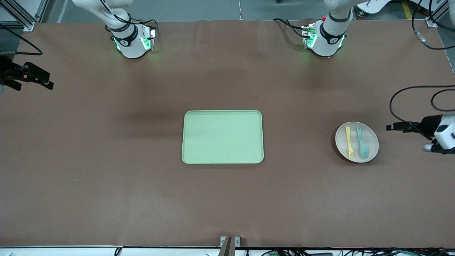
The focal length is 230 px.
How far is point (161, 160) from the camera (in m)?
1.10
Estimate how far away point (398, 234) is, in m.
0.96
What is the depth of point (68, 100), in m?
1.22
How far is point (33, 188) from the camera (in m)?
1.06
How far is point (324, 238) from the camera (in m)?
0.97
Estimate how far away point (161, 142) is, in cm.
113.0
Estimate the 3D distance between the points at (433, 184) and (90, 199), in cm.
151.5
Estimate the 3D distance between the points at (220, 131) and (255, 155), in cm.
20.5
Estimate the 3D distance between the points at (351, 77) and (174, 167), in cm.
101.6
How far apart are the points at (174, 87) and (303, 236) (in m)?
0.93
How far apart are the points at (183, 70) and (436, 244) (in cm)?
137.5
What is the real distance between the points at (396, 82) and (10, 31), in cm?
346.0
